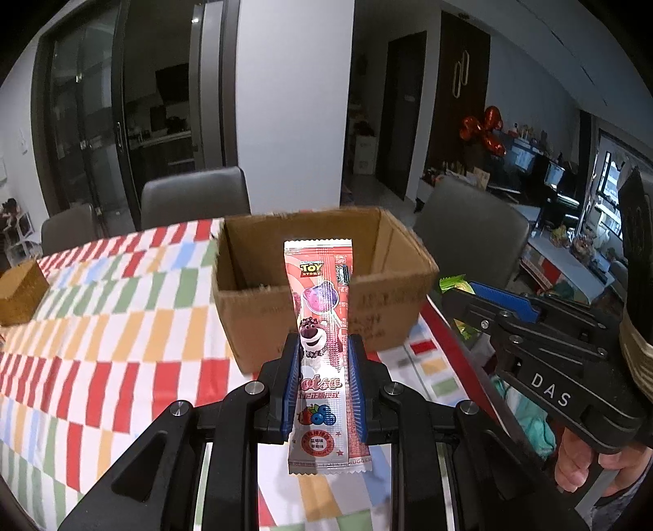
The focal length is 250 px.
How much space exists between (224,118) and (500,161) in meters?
2.812

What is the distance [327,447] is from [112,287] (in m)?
0.561

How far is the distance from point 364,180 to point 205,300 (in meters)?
3.288

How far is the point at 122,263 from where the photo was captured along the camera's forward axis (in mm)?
466

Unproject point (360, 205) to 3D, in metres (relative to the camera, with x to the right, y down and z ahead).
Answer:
(0.397, -0.766, 2.555)

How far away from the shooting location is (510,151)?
6.842ft

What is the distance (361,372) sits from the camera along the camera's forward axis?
88 millimetres

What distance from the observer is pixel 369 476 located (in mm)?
207

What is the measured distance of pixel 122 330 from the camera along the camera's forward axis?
1.070ft

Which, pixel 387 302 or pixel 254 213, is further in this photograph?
pixel 254 213

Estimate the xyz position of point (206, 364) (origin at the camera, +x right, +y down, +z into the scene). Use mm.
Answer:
(-161, 120, 305)

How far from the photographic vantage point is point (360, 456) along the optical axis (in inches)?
3.18

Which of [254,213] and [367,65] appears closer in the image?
[254,213]

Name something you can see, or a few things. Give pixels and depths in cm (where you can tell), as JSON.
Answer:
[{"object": "open cardboard box", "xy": [388, 323], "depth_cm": 28.9}, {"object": "striped tablecloth", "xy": [102, 327]}]

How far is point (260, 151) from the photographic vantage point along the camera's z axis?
1.207 m

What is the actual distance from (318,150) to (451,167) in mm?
1659

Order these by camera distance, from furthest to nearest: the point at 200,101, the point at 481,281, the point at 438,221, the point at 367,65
the point at 367,65 → the point at 200,101 → the point at 438,221 → the point at 481,281

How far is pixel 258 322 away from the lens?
235mm
